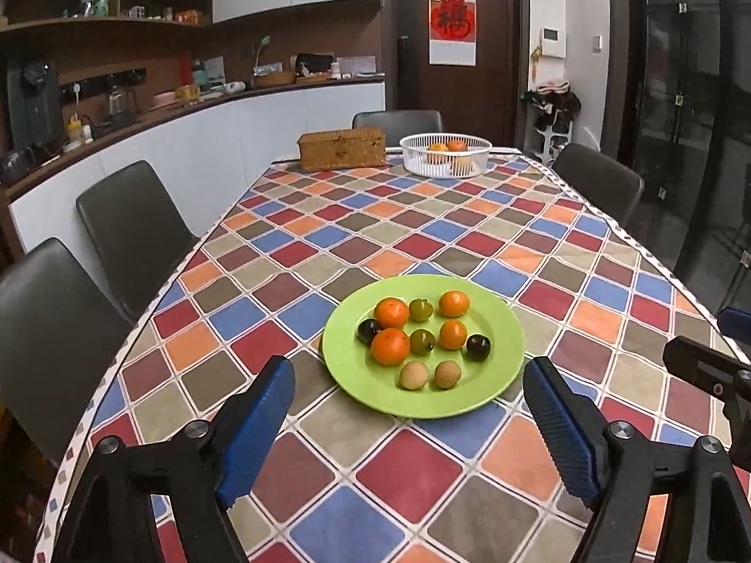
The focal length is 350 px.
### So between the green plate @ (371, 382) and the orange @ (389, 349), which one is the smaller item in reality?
the orange

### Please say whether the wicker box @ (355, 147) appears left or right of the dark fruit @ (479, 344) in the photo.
left

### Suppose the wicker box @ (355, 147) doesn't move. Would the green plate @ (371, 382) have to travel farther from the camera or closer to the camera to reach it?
farther

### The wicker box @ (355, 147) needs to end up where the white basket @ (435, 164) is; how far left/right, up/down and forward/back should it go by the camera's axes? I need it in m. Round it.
right by 0.22 meters / down by 0.08 meters / back by 0.09 meters

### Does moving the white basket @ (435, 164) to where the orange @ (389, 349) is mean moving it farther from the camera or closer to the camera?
closer

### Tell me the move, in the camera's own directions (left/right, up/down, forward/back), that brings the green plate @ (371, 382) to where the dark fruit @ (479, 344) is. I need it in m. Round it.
right by 0.11 meters / up by 0.03 meters / forward by 0.02 meters

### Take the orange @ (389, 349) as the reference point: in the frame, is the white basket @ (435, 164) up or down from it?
up

